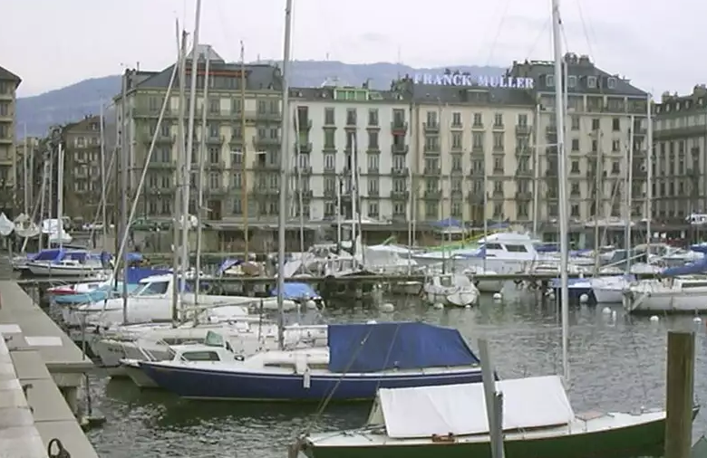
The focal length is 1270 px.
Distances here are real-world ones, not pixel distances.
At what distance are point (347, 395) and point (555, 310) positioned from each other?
40.6 meters

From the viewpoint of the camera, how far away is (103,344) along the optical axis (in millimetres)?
42039

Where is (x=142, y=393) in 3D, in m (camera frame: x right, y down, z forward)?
(-6.18, 4.85, 37.85)

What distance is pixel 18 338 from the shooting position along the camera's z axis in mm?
31973

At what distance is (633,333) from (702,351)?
27.5ft

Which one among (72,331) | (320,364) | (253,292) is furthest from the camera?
(253,292)

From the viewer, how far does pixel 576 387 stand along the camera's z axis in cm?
4017

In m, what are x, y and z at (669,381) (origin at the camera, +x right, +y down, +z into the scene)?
(3.88, 1.88, 15.42)

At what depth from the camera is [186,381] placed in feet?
118

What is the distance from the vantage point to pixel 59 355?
29.3 metres

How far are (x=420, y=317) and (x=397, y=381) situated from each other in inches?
1419

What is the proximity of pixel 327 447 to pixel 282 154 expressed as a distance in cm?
1653

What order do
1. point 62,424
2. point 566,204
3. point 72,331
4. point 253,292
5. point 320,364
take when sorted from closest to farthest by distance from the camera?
1. point 62,424
2. point 566,204
3. point 320,364
4. point 72,331
5. point 253,292

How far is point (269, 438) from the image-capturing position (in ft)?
102

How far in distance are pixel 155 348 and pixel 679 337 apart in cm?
2626

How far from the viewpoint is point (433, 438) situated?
84.8 feet

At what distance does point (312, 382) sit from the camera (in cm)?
3520

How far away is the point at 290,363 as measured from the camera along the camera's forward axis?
35.7 meters

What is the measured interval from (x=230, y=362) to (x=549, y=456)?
1262cm

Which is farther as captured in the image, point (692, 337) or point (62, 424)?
point (62, 424)

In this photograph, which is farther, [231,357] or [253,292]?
[253,292]

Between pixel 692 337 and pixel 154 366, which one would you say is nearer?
pixel 692 337

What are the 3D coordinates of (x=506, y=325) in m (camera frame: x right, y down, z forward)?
(7.86, 4.98, 65.15)
